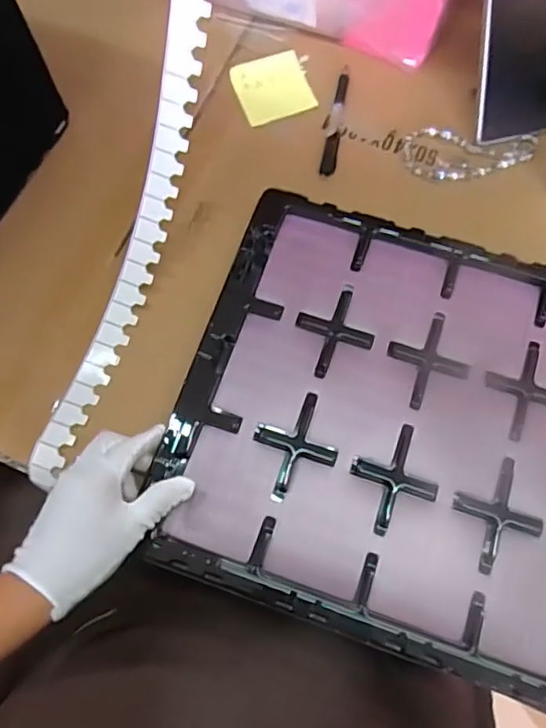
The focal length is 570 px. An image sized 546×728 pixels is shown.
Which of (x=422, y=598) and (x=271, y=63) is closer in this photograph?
(x=422, y=598)

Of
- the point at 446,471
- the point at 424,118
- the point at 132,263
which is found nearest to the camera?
the point at 446,471

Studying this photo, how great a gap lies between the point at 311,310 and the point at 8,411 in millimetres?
284

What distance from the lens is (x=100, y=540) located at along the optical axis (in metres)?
0.386

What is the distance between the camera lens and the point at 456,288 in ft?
1.616

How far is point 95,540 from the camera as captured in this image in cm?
38.3

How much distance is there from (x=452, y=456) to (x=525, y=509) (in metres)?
0.066

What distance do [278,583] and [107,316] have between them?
273 millimetres

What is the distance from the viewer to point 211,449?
1.493 feet

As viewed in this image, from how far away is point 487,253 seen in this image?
1.629 ft

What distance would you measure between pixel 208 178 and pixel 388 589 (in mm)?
408

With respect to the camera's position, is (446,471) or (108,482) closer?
(108,482)

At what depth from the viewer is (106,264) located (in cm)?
54.9

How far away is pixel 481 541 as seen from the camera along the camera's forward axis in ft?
1.404

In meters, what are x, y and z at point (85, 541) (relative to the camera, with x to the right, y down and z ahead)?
(-0.126, 0.119, 0.380)

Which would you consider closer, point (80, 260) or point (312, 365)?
point (312, 365)

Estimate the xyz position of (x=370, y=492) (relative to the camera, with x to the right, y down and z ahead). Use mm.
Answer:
(76, 100, 443)

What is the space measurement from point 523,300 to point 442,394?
0.114 metres

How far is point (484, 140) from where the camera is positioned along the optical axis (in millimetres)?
570

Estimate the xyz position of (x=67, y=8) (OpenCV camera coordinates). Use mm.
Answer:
(-205, -356, 566)

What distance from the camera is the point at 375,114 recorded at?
0.583 meters

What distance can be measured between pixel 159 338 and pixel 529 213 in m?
0.370

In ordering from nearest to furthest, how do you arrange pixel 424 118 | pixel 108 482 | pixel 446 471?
pixel 108 482 → pixel 446 471 → pixel 424 118
